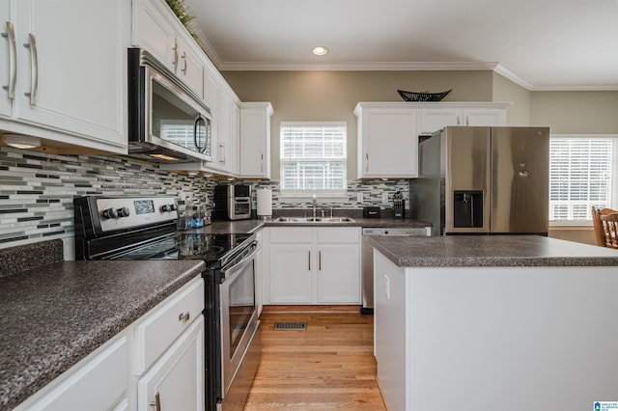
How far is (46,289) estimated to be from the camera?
2.84 feet

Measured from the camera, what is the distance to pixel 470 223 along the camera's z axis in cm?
265

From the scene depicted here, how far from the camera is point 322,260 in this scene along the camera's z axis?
9.57 feet

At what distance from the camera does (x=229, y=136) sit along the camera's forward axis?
280 centimetres

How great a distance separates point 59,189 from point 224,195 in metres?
1.82

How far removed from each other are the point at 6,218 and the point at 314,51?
2.89m

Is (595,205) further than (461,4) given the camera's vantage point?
Yes

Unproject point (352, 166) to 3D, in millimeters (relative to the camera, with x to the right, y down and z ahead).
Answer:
(523, -465, 3525)

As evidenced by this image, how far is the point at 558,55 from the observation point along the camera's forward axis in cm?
319

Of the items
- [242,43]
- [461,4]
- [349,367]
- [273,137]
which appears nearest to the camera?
[349,367]

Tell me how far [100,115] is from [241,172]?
2100 mm

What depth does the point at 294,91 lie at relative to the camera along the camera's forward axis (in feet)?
11.4

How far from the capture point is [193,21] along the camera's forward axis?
2631 millimetres

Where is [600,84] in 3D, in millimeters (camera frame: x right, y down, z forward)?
(3780, -1574, 3848)

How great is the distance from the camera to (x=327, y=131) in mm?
3529

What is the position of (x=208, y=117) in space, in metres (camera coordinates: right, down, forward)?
(-0.68, -0.60, 2.01)

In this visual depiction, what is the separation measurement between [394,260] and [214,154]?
172 cm

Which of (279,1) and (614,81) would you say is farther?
(614,81)

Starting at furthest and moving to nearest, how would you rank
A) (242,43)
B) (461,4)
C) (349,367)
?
(242,43), (461,4), (349,367)

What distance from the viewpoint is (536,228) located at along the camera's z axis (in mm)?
2623

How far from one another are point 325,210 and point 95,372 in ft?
9.81

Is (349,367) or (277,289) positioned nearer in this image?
(349,367)

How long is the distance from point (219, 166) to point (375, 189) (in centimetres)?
186
